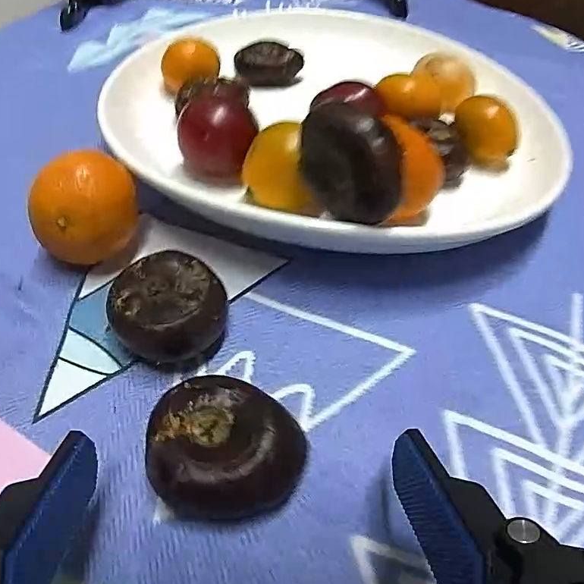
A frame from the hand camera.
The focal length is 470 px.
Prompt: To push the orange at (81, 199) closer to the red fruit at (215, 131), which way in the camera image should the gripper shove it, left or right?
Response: Right.

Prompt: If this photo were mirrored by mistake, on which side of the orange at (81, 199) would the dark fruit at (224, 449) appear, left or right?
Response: Left.

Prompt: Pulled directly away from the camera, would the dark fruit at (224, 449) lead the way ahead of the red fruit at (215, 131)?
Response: No.

